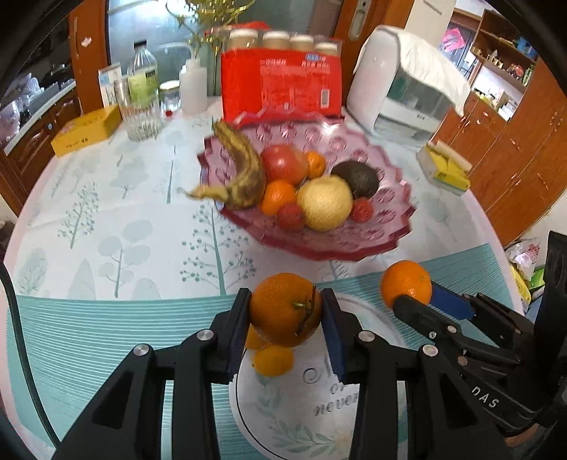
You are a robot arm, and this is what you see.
Tell me the depth offset from the spot at x=285, y=358 to the spot at x=361, y=282. 3.2 inches
Between the spot at x=285, y=358 and the spot at x=361, y=282, what's the distance? 5.3 inches
Which one is closer to the lens, the spot at x=141, y=110 or the spot at x=330, y=419, in this image? The spot at x=330, y=419
Tell me the distance from the viewpoint to the spot at x=195, y=215. 10.3 inches
Tell me the distance from the camera to the spot at x=303, y=76. 13.7 inches
